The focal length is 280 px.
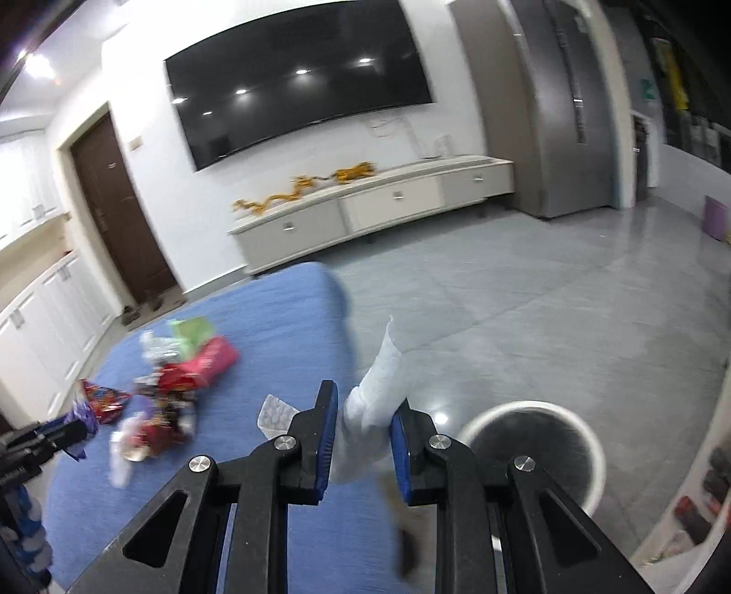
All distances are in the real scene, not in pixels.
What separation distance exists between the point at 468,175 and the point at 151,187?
2.037 m

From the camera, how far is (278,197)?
1.492 m

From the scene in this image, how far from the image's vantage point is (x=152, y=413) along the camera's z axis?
0.787 ft

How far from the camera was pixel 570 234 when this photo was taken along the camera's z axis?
1287 mm

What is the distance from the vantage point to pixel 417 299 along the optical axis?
3.760ft

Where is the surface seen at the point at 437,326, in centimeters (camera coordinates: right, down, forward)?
(27.4, 3.2, 98.7)

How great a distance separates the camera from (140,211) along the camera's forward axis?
1.769m

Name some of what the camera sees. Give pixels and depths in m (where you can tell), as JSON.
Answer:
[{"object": "round white bin", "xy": [535, 453]}, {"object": "white paper tissue", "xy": [379, 384], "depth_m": 0.105}]

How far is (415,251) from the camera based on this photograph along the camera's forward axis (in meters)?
1.504

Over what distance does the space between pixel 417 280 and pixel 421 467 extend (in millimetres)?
1228

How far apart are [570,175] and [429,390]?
1707 millimetres

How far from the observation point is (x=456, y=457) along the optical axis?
7.1 cm

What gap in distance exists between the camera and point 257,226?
138.9 centimetres

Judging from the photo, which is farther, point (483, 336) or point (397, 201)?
point (397, 201)

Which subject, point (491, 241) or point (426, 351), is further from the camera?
point (491, 241)

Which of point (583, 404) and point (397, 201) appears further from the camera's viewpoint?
point (397, 201)

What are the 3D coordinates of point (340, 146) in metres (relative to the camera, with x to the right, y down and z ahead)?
(-0.130, -1.058, 1.495)

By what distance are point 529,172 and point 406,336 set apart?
1414 millimetres
